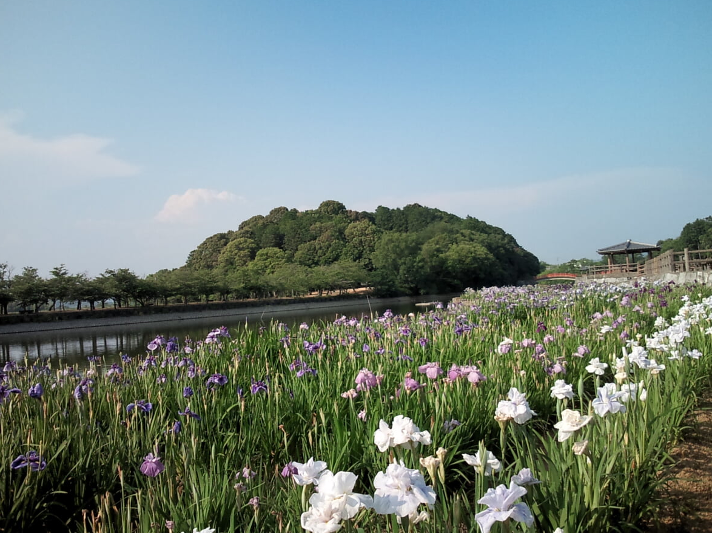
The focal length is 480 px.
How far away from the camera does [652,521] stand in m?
2.61

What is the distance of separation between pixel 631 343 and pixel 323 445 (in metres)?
2.66

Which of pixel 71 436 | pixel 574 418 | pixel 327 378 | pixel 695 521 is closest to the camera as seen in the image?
pixel 574 418

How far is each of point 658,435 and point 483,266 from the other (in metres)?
71.7

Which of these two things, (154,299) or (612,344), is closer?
(612,344)

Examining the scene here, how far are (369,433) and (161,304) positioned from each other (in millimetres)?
40361

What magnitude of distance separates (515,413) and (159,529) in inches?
64.4

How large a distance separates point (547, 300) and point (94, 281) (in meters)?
34.0

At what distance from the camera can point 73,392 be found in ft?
15.1

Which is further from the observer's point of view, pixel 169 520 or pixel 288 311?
pixel 288 311

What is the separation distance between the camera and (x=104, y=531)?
197 cm

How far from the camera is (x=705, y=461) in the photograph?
128 inches

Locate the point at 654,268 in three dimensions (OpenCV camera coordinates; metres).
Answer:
(15.93, 0.12, 25.73)

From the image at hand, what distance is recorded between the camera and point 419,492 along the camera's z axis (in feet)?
4.22

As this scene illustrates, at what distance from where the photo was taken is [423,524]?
1.70 m

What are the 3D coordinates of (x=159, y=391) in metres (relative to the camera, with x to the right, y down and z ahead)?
(-1.59, 1.02, 3.93)

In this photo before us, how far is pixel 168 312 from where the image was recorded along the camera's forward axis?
1487 inches

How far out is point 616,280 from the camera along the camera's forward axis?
25.4m

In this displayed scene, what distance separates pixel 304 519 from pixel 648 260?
34982 mm

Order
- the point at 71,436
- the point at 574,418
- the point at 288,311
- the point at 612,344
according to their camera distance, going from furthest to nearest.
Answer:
the point at 288,311 → the point at 612,344 → the point at 71,436 → the point at 574,418

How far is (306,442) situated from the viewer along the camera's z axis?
3.95 m

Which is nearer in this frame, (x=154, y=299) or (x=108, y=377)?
(x=108, y=377)

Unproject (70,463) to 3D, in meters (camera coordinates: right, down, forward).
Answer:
(-1.88, 1.30, 3.18)
